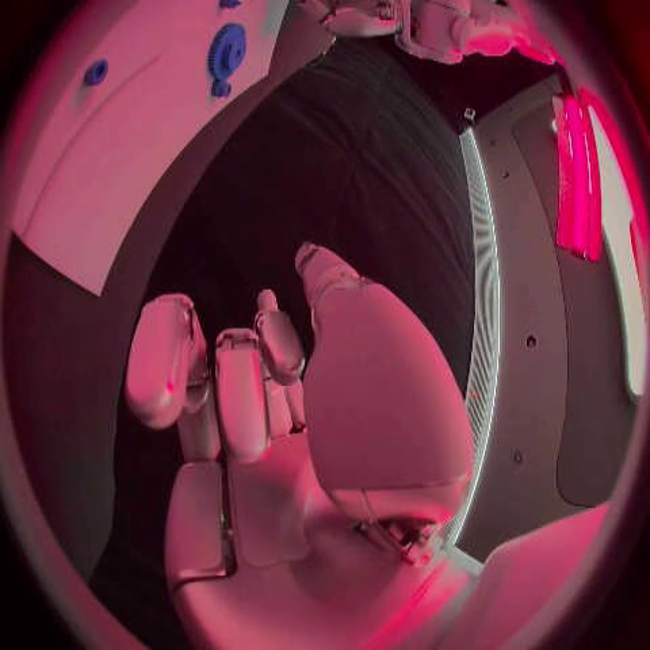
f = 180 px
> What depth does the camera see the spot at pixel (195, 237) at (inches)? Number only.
8.6
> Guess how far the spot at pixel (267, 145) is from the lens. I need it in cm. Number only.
25.9
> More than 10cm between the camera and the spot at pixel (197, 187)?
Yes
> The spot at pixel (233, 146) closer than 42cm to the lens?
Yes
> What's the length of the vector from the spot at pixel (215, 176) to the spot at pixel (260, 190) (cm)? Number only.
7.8
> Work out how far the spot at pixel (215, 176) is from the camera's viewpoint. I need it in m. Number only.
0.227
